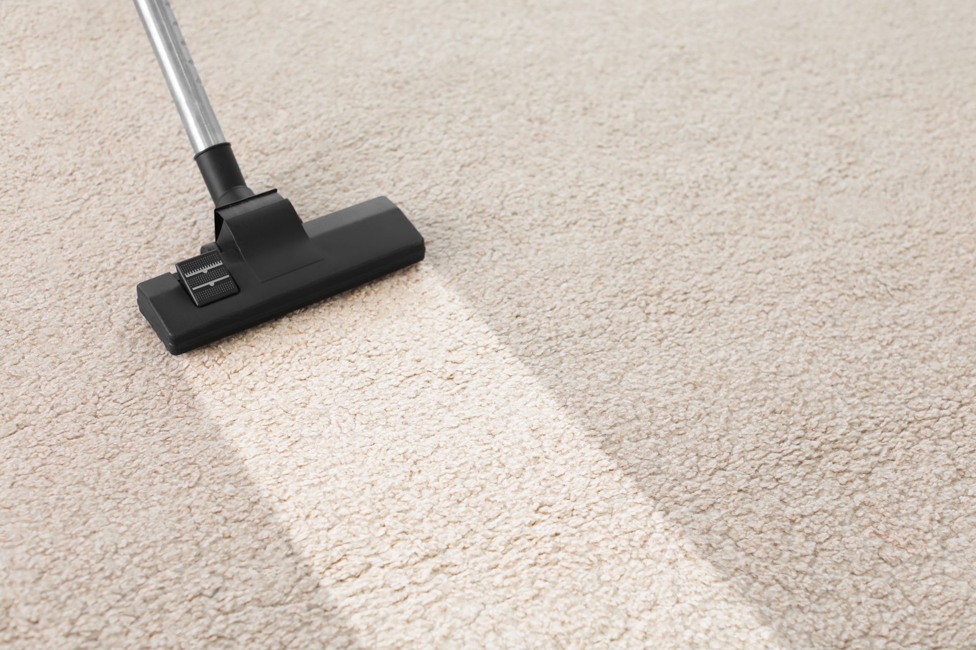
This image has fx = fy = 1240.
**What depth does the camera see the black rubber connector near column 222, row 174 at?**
1203 millimeters

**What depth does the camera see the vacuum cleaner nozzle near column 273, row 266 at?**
1143 millimeters

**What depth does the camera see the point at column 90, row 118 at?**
1388 millimeters

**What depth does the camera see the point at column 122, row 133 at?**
1373 millimeters

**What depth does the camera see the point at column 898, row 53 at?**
1581 millimeters

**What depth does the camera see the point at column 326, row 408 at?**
1098 millimeters

